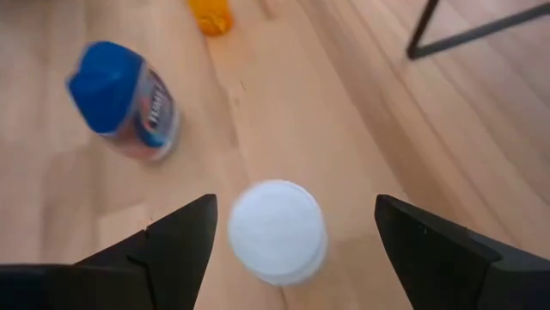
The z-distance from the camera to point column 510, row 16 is 278 millimeters.
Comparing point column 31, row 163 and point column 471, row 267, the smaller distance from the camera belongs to point column 471, row 267.
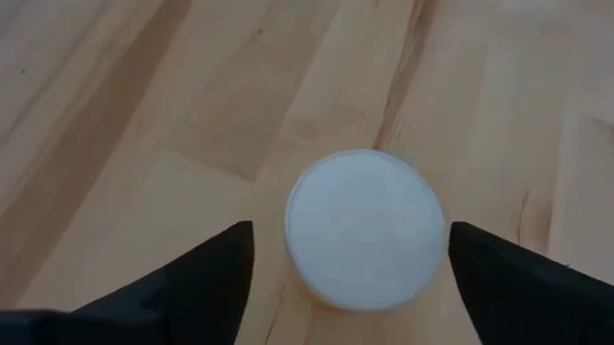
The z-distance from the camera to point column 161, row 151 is 179 millimeters.
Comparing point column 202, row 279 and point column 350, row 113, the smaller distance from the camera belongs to point column 202, row 279.
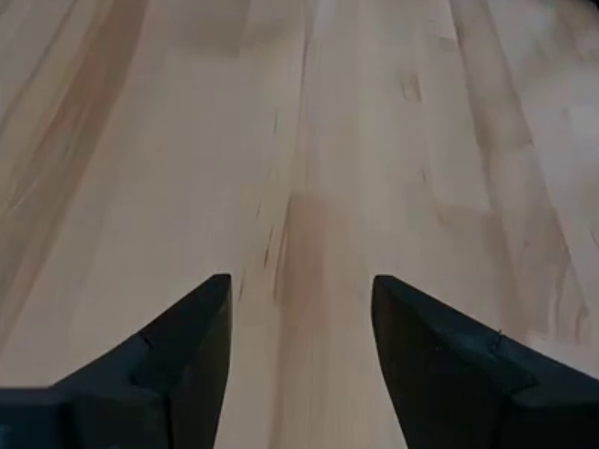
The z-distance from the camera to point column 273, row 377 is 216 millimeters.
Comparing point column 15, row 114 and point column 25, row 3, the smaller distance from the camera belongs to point column 15, row 114.
